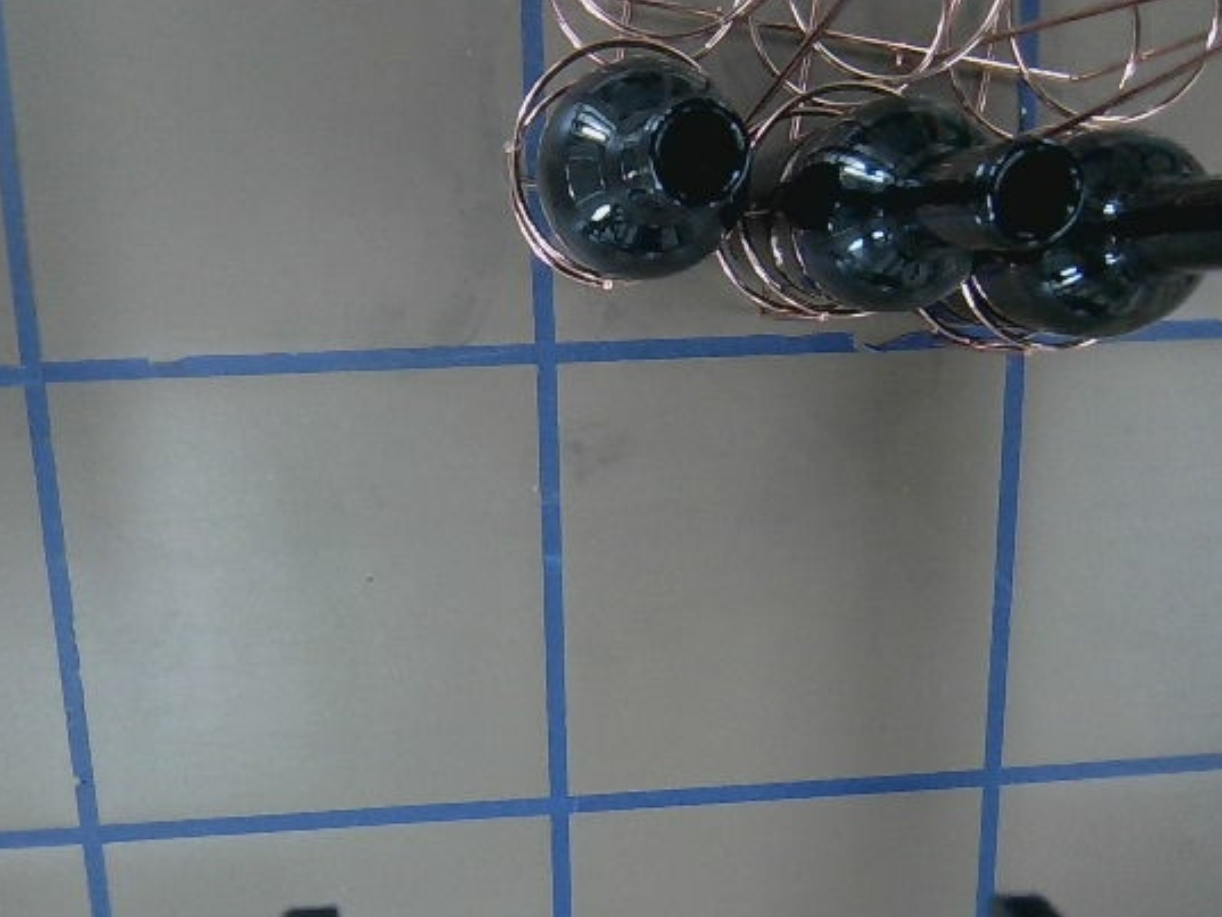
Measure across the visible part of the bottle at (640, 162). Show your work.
True size ≈ 7.0 cm
Endpoints: (602, 70), (685, 267)
Apparent size = √((685 - 602)² + (267 - 70)²) = 214 px
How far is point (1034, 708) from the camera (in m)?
0.57
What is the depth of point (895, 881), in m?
0.59
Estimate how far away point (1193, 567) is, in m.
0.56
